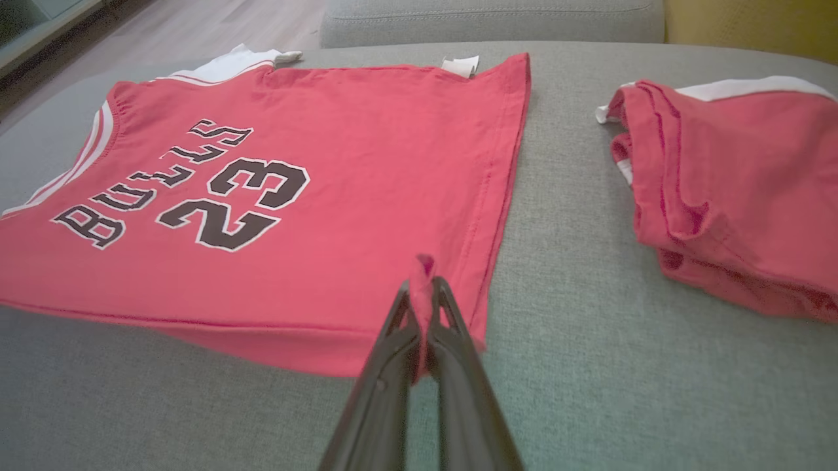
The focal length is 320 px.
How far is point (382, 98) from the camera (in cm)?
27.4
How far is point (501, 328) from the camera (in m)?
0.170
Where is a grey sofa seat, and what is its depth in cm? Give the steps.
Location: (362, 21)
Edge pixels: (322, 23), (663, 23)
Span in pixels = 663 - 322 = 341 px
Physical span: about 52.8 cm
Depth = focal length * physical span / span in pixels = 320 * 52.8 / 341 = 49.5 cm
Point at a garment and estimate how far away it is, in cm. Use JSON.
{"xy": [260, 190], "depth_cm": 23.3}
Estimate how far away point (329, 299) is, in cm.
17.7
